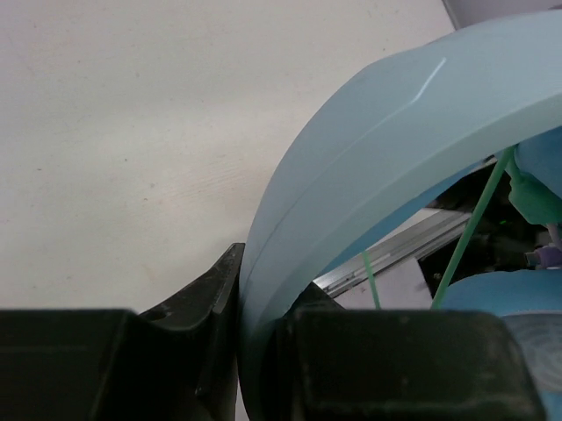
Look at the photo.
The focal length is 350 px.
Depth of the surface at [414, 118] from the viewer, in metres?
Approximately 0.067 metres.

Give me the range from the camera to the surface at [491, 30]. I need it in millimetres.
70 millimetres or so.

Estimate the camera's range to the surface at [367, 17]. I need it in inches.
The camera is 23.6 inches from the surface at [367, 17].

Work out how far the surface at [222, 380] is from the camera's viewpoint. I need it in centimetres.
It's 8.3 centimetres away.

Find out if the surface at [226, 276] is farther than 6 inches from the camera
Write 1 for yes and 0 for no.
0

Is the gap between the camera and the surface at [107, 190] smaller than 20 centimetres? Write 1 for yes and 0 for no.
0

